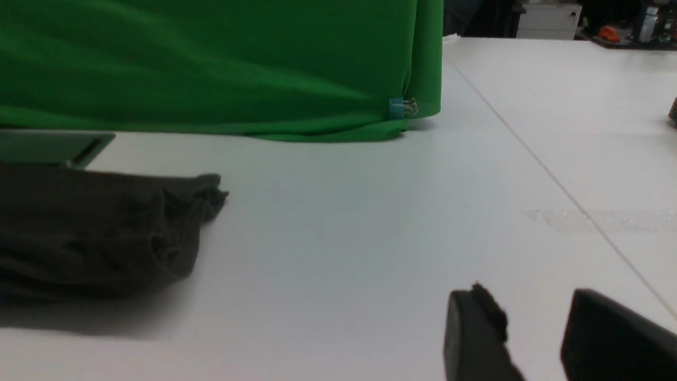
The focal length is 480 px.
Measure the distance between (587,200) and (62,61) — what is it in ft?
2.21

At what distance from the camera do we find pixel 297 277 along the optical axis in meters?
0.41

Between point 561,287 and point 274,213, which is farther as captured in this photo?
point 274,213

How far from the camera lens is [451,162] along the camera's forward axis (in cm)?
62.2

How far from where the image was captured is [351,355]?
13.43 inches

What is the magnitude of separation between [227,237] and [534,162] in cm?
40.7

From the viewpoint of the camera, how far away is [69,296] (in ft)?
1.19

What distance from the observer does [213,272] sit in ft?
1.37

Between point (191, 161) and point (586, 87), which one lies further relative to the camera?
point (586, 87)

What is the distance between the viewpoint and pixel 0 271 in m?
0.36

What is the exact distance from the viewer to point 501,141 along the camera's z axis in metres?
0.69

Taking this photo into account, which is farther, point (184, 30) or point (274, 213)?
point (184, 30)

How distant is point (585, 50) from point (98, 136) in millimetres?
1156

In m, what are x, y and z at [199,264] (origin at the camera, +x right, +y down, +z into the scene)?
(-0.132, 0.058, 0.425)

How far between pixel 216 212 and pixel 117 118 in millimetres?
278

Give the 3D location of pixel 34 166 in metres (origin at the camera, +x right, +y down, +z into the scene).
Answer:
(-0.348, -0.036, 0.534)

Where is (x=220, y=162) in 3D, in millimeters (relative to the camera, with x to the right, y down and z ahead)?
(-160, -46, 602)

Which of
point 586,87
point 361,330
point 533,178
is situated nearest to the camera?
point 361,330

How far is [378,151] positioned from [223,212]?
239 millimetres

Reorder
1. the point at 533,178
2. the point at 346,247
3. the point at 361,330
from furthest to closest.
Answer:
the point at 533,178, the point at 346,247, the point at 361,330

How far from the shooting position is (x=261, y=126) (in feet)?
2.20

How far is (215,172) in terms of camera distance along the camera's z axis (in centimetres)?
57.8

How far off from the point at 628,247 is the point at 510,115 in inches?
14.53
